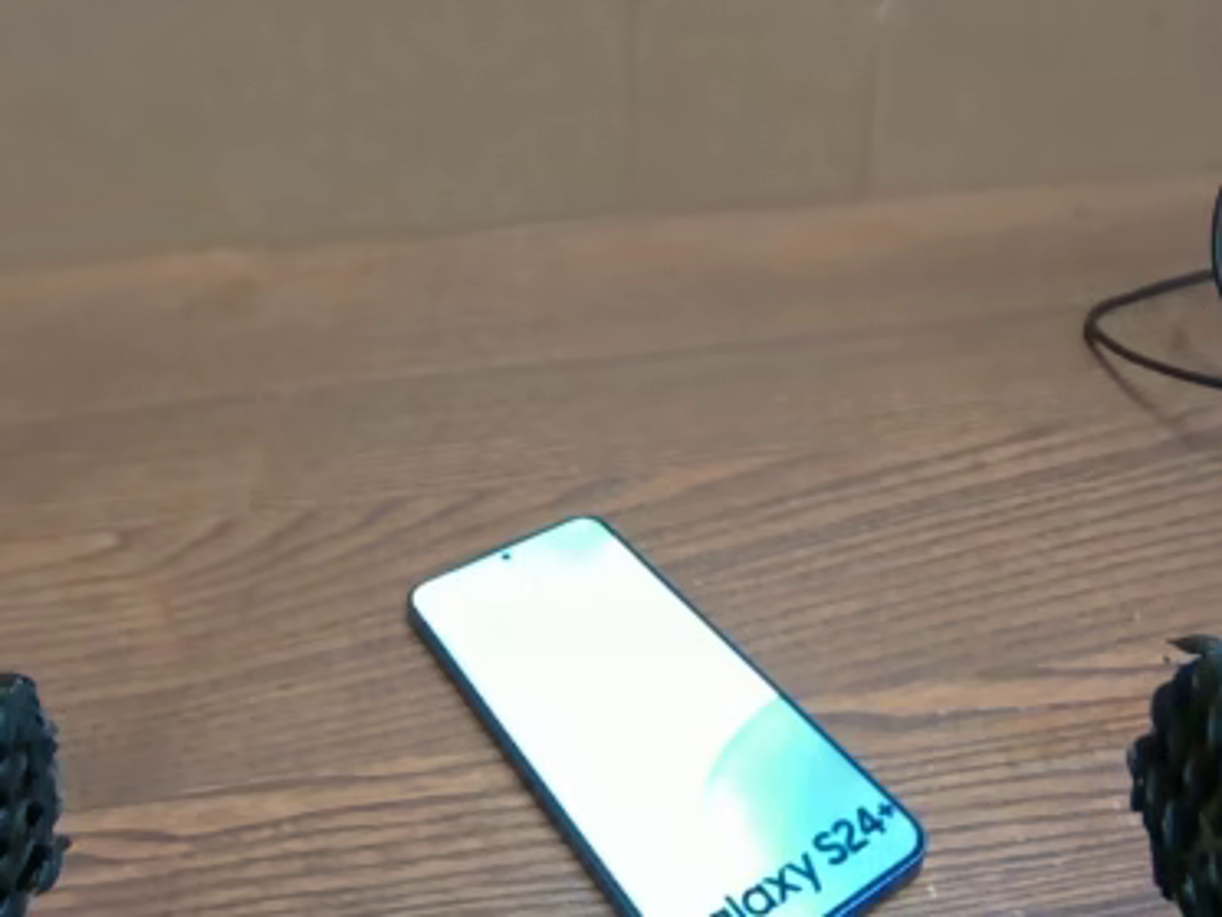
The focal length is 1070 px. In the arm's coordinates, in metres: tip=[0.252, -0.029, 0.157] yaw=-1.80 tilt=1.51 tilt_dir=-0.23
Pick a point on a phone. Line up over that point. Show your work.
Phone: pixel (744, 839)
Going straight down, the gripper lands: below the image
Error right in the image ~ 0.045 m
Error up in the image ~ 0.104 m
Image right, in the arm's axes = (cos(yaw), sin(yaw)) = (cos(-1.80), sin(-1.80)) = (-0.227, -0.974)
Image up, in the arm's axes = (-sin(yaw), cos(yaw)) = (0.974, -0.227)
Move = error right * image right + error up * image up = 0.045 * (-0.227, -0.974) + 0.104 * (0.974, -0.227) = (0.091, -0.067) m
Target = tip + move = (0.252, -0.029) + (0.091, -0.067) = (0.343, -0.096) m
Length of the move = sqrt(0.091**2 + (-0.067)**2) = 0.113 m
Already lined up (within 0.02 m)? 0.113 >= 0.02, so no
